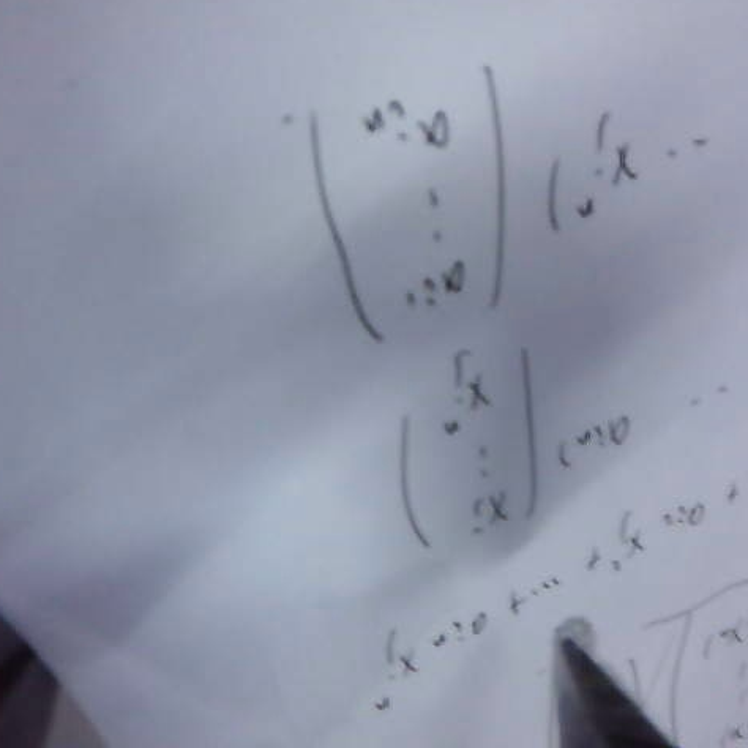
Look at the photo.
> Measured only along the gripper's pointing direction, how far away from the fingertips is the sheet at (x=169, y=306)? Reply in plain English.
Estimated 0.010 meters.
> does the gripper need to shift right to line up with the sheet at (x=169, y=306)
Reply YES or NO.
NO
